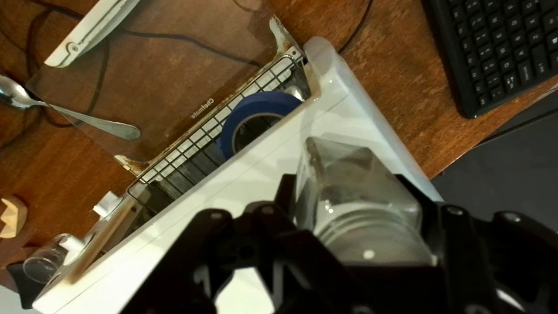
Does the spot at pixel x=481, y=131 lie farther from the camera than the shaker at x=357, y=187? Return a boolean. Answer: True
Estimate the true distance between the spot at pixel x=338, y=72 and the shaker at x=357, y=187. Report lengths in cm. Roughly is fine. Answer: 10
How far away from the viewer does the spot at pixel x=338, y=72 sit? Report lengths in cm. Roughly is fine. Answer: 22
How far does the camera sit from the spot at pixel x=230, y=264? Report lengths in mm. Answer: 116
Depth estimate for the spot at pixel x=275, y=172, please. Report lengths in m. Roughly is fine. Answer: 0.24
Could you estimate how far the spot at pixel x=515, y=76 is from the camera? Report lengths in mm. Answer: 400
